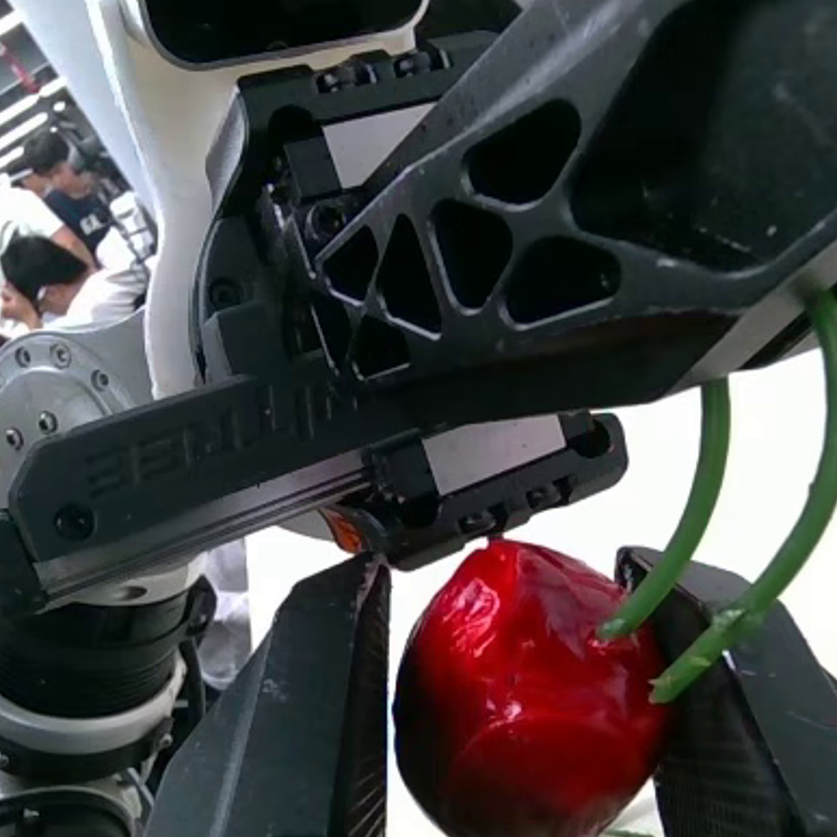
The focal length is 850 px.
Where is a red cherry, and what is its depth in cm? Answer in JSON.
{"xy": [528, 723], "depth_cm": 7.1}
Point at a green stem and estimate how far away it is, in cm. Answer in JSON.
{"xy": [740, 617], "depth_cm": 6.8}
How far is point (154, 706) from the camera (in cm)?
26.8
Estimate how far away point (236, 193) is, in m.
0.107
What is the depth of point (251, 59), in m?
0.116
